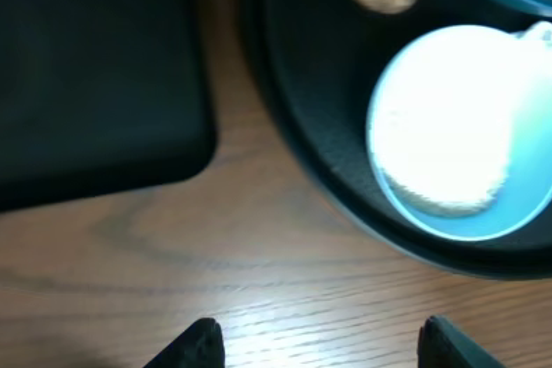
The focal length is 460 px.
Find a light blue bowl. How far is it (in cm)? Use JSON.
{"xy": [540, 146], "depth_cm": 27.7}
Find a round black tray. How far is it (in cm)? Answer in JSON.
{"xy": [323, 45], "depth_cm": 28.5}
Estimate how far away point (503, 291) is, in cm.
31.0
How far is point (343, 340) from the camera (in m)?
0.294
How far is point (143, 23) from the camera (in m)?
0.270
